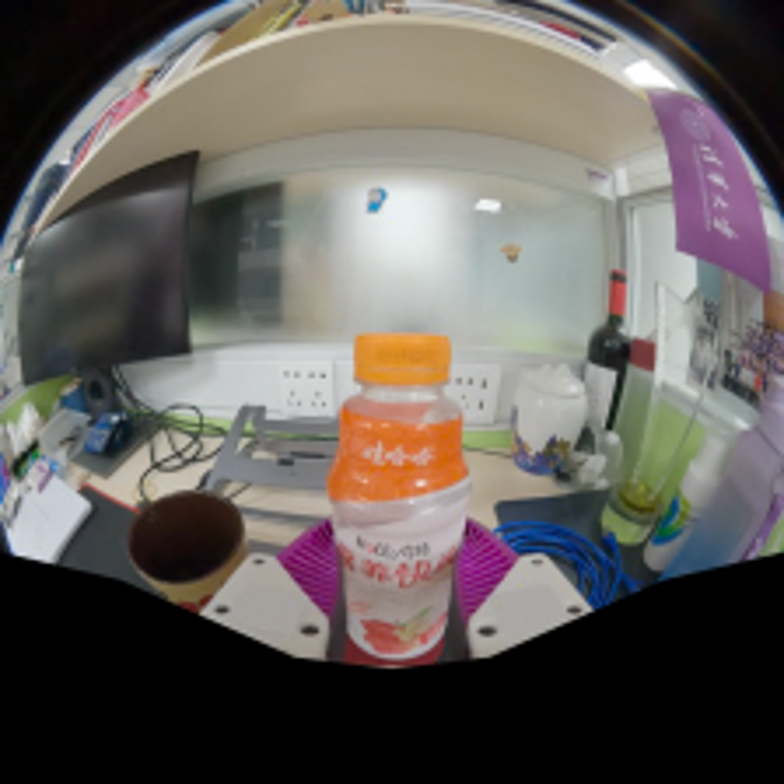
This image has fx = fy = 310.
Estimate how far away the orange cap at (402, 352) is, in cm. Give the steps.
True size ≈ 1.6 cm
Opposite edges: (402, 334), (402, 386)
Size in the image = 386 − 334 = 52 px
Distance = focal length × true size / size in the image = 310 × 1.6 / 52 = 9.5 cm
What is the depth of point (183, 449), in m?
0.401
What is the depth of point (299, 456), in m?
0.369
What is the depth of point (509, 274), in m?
0.399
